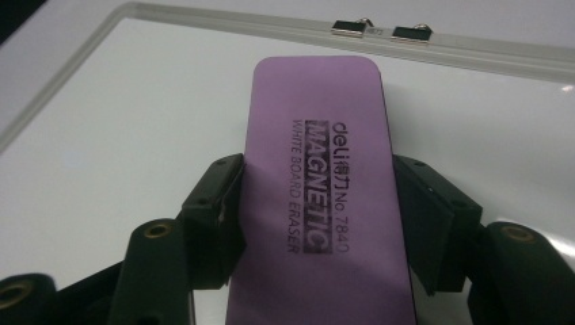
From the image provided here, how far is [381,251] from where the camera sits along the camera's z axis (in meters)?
0.076

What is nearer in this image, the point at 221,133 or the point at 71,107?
the point at 221,133

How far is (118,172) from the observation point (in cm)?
17.1

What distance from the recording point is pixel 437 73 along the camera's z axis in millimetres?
137

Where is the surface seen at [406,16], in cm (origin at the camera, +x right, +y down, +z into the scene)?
(6.8, -8.3, 16.7)

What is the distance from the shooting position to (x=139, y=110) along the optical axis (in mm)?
191

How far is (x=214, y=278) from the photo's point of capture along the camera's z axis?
0.071 m

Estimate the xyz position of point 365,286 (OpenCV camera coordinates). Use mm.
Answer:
(19, 31, 72)

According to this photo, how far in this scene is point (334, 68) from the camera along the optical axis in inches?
4.02

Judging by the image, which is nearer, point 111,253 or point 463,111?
point 463,111

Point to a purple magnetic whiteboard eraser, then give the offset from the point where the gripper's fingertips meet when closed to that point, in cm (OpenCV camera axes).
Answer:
(319,183), offset (0.0, -0.1, -2.9)

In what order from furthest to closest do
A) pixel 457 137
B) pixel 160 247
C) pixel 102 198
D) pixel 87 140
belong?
1. pixel 87 140
2. pixel 102 198
3. pixel 457 137
4. pixel 160 247

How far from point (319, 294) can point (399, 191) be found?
0.035 metres

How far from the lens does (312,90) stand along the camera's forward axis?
98 millimetres

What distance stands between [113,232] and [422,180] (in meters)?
0.151

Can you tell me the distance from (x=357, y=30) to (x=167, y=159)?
5.00 inches

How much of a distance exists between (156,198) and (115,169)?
4.0 centimetres

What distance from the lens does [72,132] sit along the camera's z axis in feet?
0.665
